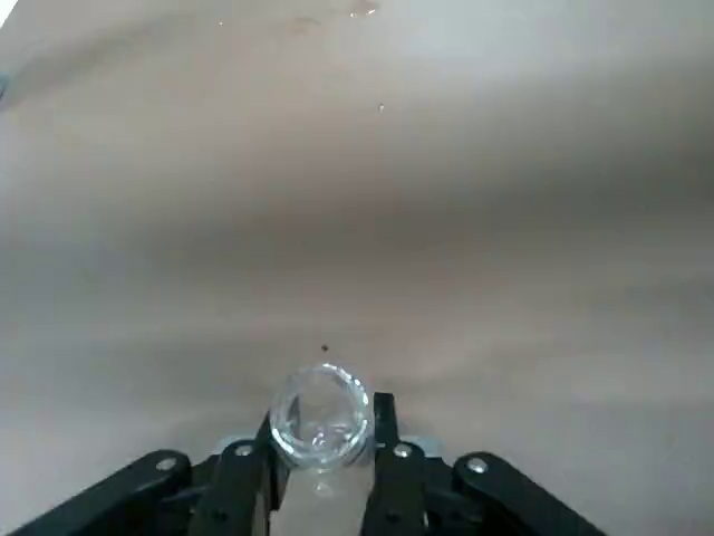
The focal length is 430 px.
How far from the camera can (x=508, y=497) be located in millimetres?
90

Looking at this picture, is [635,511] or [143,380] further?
[143,380]

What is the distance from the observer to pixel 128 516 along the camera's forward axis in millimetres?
91

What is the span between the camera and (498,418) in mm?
185

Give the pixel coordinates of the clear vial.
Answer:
(321, 414)

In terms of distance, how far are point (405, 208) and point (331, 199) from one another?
0.145ft

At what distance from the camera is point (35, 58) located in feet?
1.23

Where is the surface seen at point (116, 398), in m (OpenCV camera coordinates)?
(-0.118, 0.060, 0.209)

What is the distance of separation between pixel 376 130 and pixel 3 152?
0.896 ft

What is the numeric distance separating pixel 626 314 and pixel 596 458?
2.73 inches

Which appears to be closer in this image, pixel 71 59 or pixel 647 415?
pixel 647 415

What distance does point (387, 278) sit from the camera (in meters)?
0.23

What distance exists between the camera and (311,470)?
0.12 meters

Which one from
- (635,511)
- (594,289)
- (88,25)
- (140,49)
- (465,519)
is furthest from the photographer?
(88,25)

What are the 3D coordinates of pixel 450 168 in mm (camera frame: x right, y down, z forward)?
(55, -64, 260)

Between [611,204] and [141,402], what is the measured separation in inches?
10.37

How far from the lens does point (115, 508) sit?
88 mm

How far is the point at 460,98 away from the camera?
29.0 centimetres
